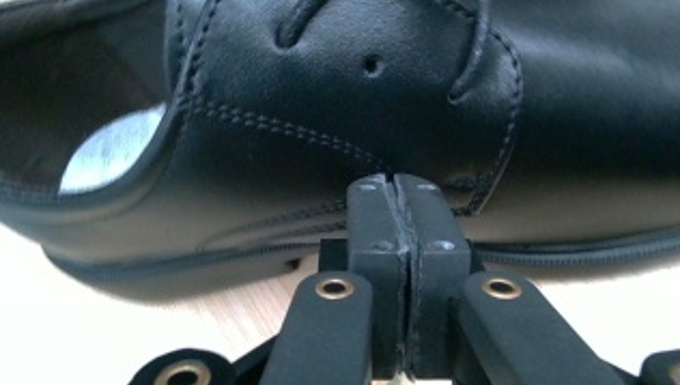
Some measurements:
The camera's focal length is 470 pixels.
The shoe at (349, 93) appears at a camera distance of 10.5 centimeters.
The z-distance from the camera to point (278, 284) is 17.4 centimeters.
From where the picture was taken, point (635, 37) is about 10.5 centimeters away.
